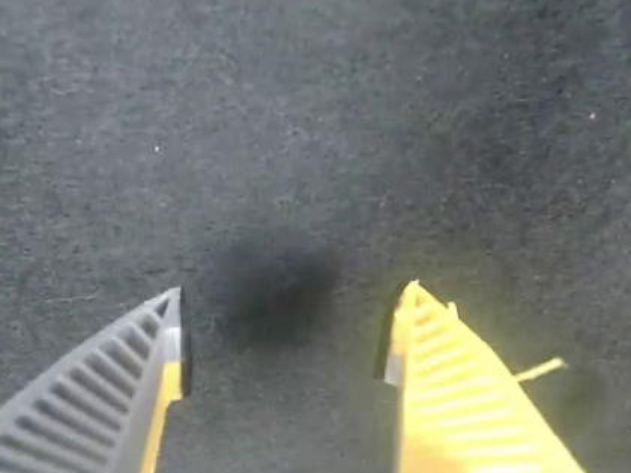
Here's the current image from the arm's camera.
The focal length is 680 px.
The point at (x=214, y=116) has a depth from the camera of 0.126m.
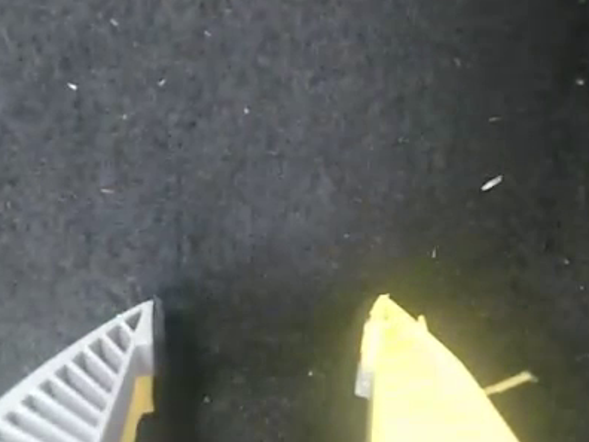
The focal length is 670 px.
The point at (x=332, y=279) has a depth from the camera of 0.127m.
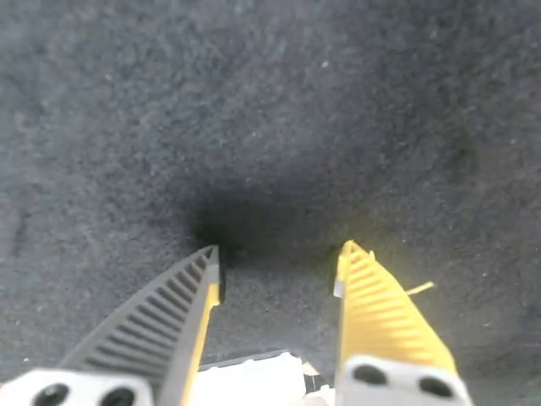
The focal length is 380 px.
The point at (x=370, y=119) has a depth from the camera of 0.107m.
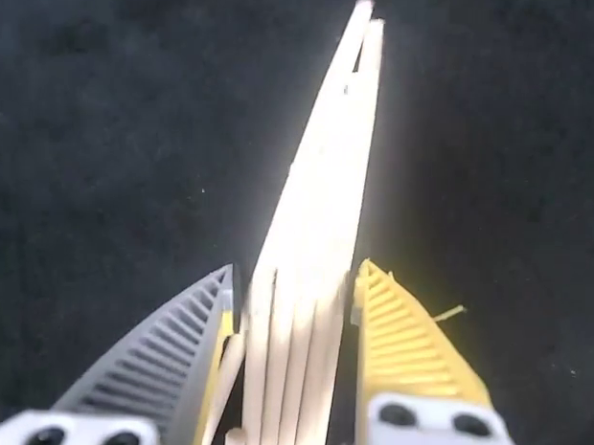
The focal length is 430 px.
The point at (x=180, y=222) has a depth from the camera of 0.122m.
